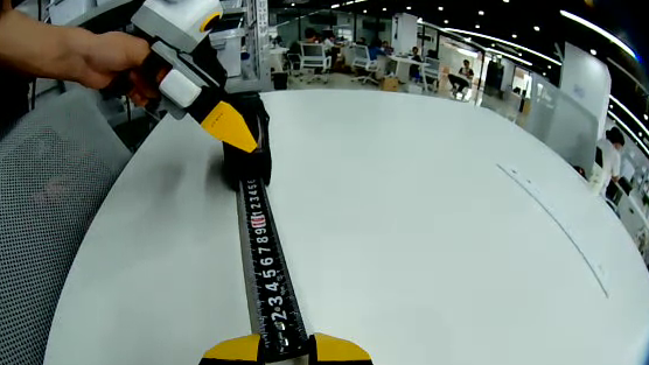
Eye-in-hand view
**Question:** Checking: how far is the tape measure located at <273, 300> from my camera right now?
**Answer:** 0.129 m.

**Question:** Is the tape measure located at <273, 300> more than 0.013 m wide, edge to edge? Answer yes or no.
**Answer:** Yes.

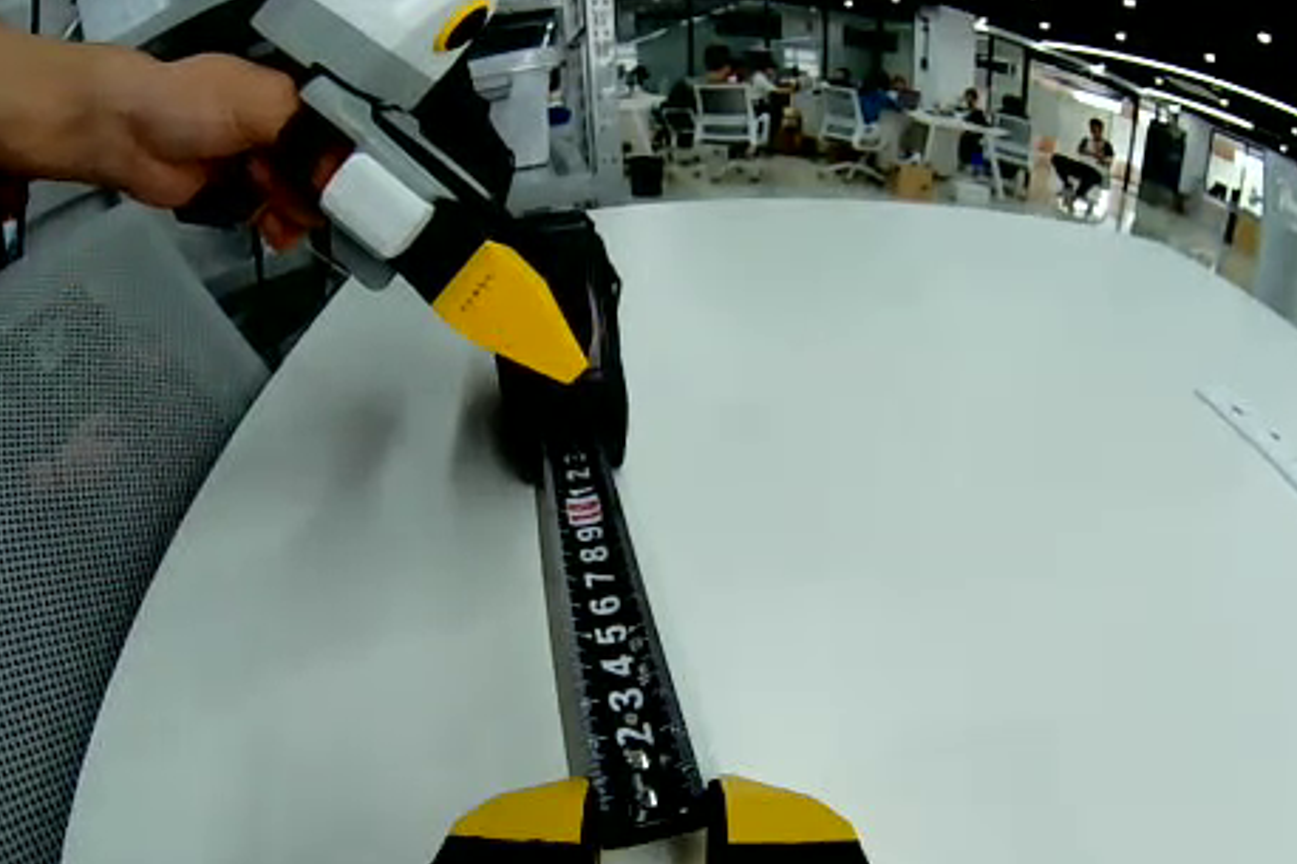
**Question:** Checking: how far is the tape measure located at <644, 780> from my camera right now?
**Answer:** 0.111 m.

